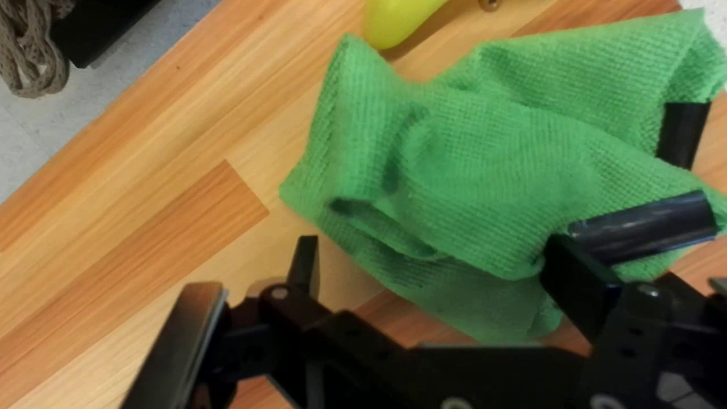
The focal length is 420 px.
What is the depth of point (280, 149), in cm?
19.2
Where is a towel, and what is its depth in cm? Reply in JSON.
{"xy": [452, 168], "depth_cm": 15.7}
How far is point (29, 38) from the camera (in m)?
0.714
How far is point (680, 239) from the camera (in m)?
0.142
